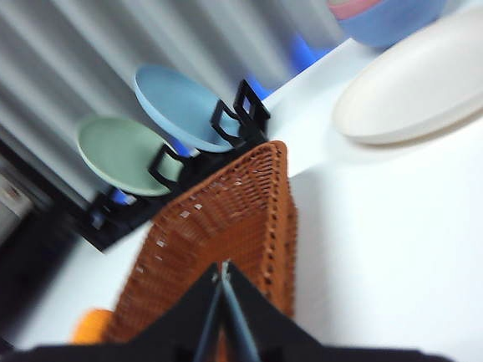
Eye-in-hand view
To retreat from the white plate @ (416, 84), should a gripper at the image's centre head left or right in the picture? Return JSON.

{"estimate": "left"}

To spot the white plate @ (416, 84) near the beginning of an edge-to-edge sweep of the photo, should the sweep begin at the left or right edge? Return JSON.

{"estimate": "right"}

